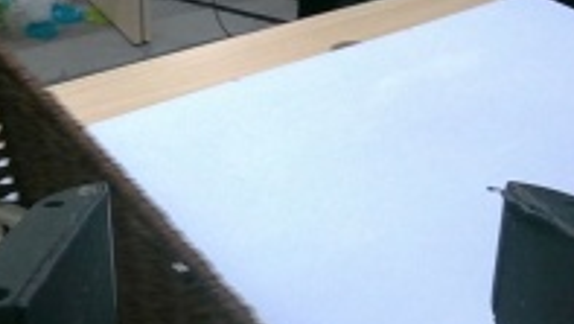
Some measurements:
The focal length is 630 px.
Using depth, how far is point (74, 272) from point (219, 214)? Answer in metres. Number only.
0.314
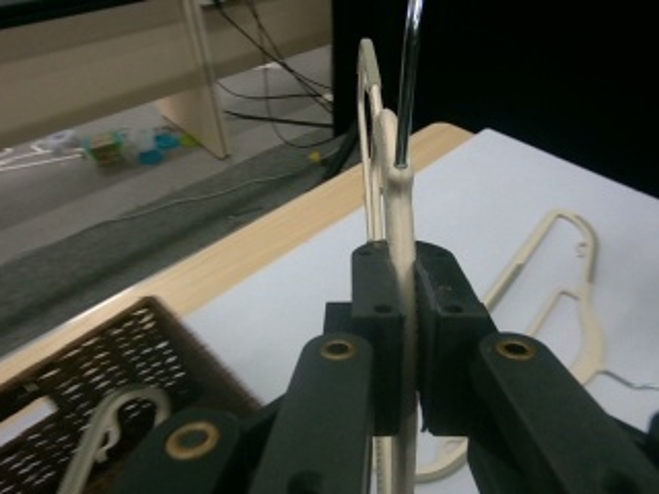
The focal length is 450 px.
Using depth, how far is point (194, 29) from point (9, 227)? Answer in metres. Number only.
0.949
